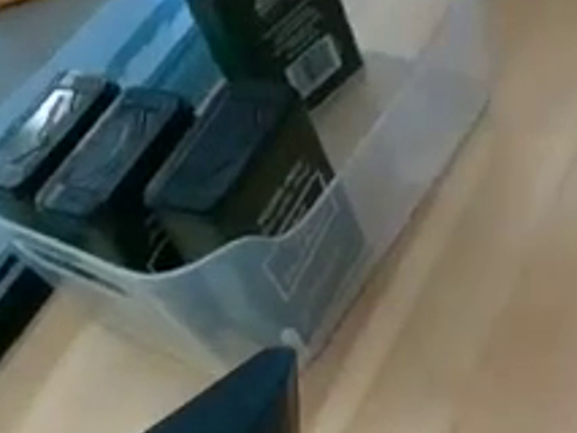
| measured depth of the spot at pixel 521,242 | 32.4 centimetres. |
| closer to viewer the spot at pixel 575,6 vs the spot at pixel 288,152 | The spot at pixel 288,152. |
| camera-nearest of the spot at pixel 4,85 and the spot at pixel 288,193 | The spot at pixel 288,193. |
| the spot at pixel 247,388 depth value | 9.2 centimetres. |
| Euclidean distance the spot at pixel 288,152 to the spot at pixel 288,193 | 1.3 centimetres. |
